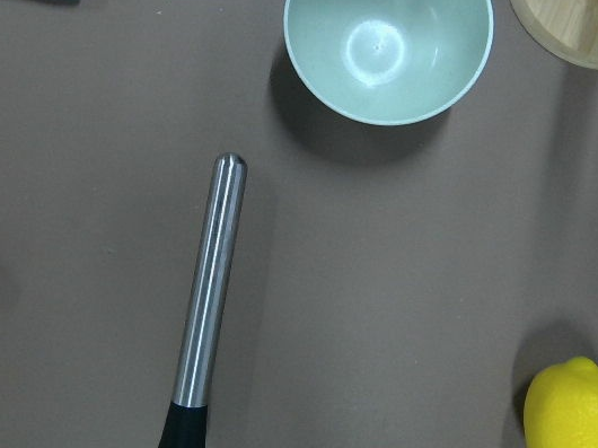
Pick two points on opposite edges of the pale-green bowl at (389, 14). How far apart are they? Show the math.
True size ~ 13.2 cm
Edge pixels: (284, 23), (492, 23)
Apparent size = 492 - 284 = 208 px
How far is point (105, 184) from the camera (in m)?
0.381
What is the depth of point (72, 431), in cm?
36.6
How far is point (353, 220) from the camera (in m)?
0.377
